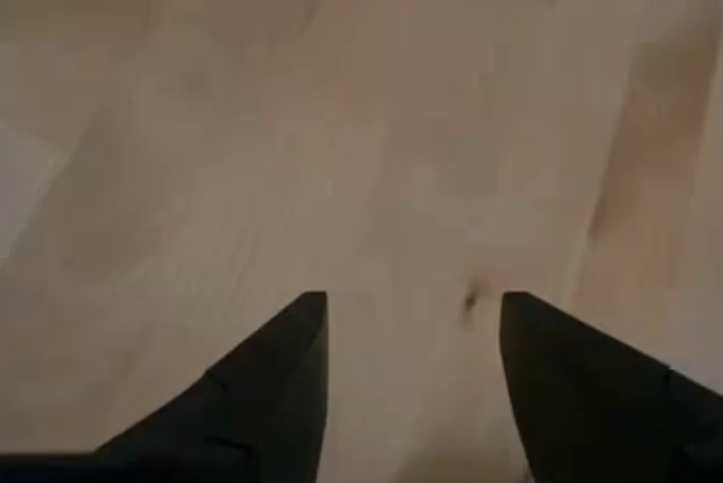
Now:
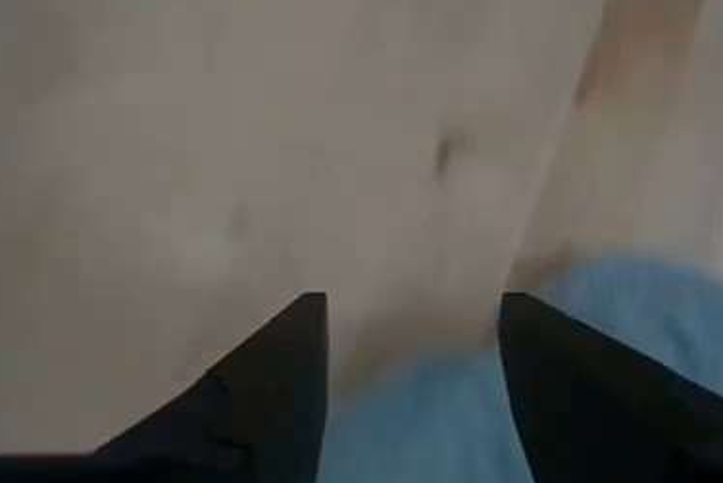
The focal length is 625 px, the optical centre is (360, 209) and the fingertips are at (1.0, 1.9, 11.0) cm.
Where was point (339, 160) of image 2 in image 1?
[372, 311]
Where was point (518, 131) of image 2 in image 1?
[538, 272]
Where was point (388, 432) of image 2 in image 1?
out of view
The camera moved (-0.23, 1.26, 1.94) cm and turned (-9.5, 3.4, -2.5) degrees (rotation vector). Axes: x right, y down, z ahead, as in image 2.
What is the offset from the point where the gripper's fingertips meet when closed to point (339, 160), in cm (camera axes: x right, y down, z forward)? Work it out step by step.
Match in image 1: (372, 311)
Lens distortion: small
Corrected for the turn = (372, 311) rotated by (9.5, -3.4, 2.5) degrees = (333, 206)
Disparity in y = 206 − 160 = 46 px
Pixels from centre = 206 − 209 = -3 px
Depth = (focal length × move down − pixels from centre × move ahead) ÷ disparity = (625 × 1.26 − (-3) × 1.94) ÷ 46 = (787.5 − (-5.82)) ÷ 46 = 793.32 ÷ 46 = 17.2 cm
Right of the camera = (x − centre x) × depth ÷ focal length = (339 − 360) × 17.2 ÷ 625 = -0.6 cm
Down from the camera = (y − centre y) × depth ÷ focal length = (160 − 209) × 17.2 ÷ 625 = -1.3 cm
From the fingertips = (right, down, depth) − fingertips = (-0.6, -1.3, 17.2) − (1.0, 1.9, 11.0) = (-1.6, -3.2, 6.2) cm
If I closed now, would that point be between the fingertips? no
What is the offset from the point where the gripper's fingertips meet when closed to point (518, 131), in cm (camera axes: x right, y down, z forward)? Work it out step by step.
Match in image 1: (538, 272)
Lens distortion: small
Corrected for the turn = (538, 272) rotated by (9.5, -3.4, 2.5) degrees = (497, 175)
Disparity in y = 175 − 131 = 44 px
Pixels from centre = 175 − 209 = -34 px
Depth = (focal length × move down − pixels from centre × move ahead) ÷ disparity = (625 × 1.26 − (-34) × 1.94) ÷ 44 = (787.5 − (-65.96)) ÷ 44 = 853.46 ÷ 44 = 19.4 cm
Right of the camera = (x − centre x) × depth ÷ focal length = (518 − 360) × 19.4 ÷ 625 = 4.9 cm
Down from the camera = (y − centre y) × depth ÷ focal length = (131 − 209) × 19.4 ÷ 625 = -2.4 cm
From the fingertips = (right, down, depth) − fingertips = (4.9, -2.4, 19.4) − (1.0, 1.9, 11.0) = (3.9, -4.3, 8.4) cm
If I closed now, would that point be between the fingertips? no
